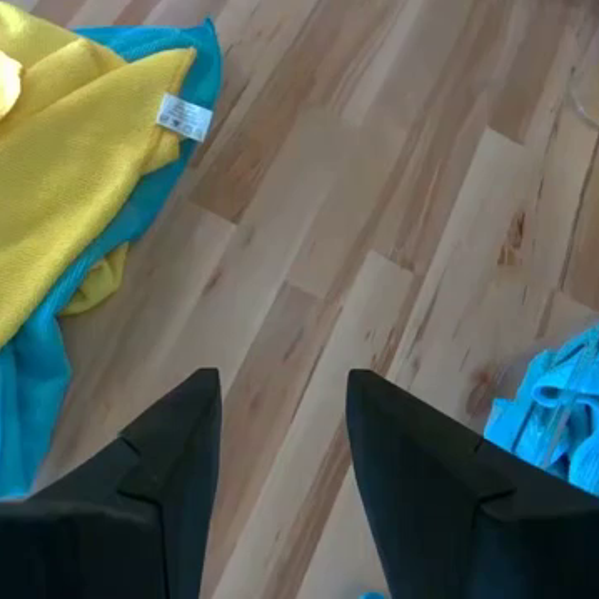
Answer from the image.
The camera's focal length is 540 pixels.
Operator: Looking through the wrist camera, on which side of the gripper would you find the white tag near (182, 115): right or left?
Robot: left
Operator: To group a napkin with the white tag near (182, 115), which side of the photo, left or right, should it be placed on?
Robot: left
